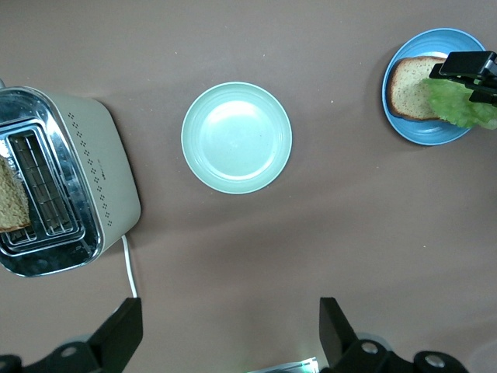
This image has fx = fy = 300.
(1) To push the toaster off the nearer of the photo's left and right edges, which side of it do I poke, right or left?
Solution: right
(2) Shifting the gripper to the camera's right: is that moving closer to the toaster?
Solution: no
